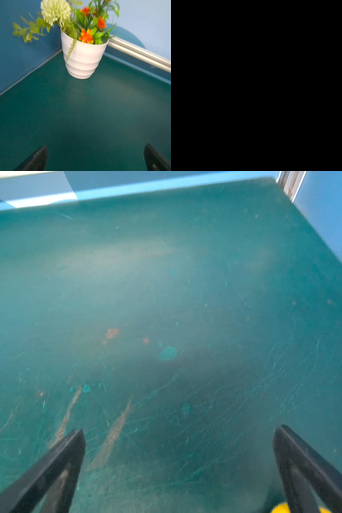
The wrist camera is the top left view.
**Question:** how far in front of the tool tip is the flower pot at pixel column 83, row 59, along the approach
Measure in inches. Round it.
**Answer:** 7in

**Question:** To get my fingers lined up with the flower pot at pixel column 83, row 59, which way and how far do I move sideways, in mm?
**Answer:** 27mm to the left

